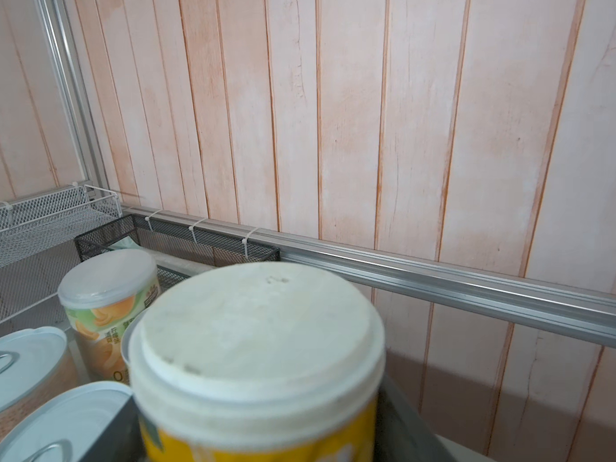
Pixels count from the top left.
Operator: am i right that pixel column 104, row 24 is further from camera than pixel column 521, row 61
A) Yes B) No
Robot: A
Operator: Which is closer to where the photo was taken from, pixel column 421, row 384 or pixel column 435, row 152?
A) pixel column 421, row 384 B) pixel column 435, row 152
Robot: B
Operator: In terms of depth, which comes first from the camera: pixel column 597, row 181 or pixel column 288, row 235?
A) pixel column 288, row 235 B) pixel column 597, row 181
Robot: B
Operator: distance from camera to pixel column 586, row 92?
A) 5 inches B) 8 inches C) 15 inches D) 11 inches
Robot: D
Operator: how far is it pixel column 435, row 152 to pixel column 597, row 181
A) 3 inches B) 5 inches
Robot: B
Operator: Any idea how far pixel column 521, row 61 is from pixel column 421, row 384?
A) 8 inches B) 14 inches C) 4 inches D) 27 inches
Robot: B
